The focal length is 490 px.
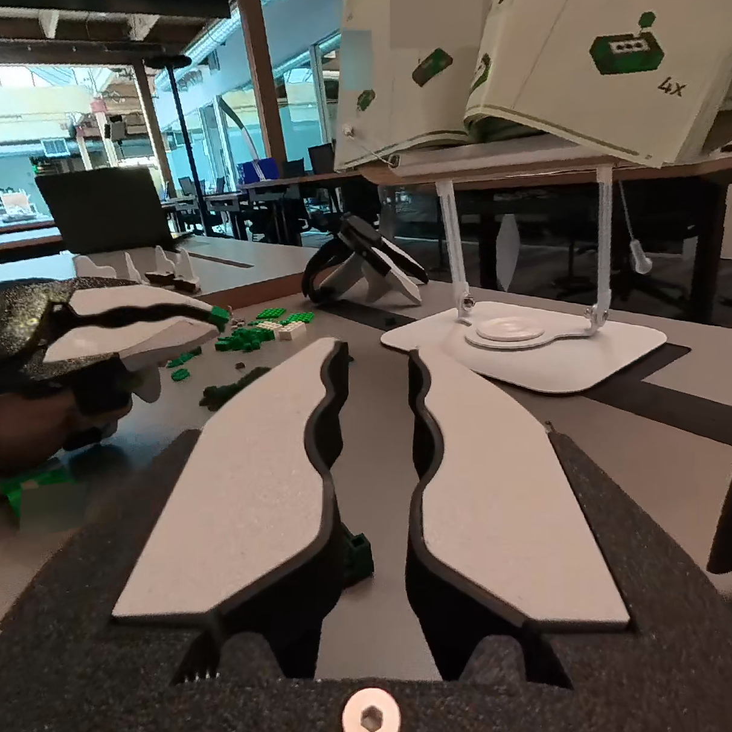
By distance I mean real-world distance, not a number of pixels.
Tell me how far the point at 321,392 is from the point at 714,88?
0.316 m

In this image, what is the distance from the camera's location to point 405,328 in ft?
1.700

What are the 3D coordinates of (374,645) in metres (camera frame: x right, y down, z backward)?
(0.003, 0.105, -0.178)

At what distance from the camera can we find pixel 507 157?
37.4 cm

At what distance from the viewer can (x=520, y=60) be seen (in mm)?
316

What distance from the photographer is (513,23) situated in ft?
1.054

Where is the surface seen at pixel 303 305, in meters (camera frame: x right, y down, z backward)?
(-0.088, -0.083, -0.691)

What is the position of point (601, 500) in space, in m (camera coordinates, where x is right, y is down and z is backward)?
(0.039, 0.022, -0.078)

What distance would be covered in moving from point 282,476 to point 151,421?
13.44 inches

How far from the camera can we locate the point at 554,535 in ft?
0.236

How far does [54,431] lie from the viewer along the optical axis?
31.1 cm

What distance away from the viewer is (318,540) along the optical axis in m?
0.071

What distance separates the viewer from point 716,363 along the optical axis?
1.190 feet

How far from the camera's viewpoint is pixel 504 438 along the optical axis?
92 mm
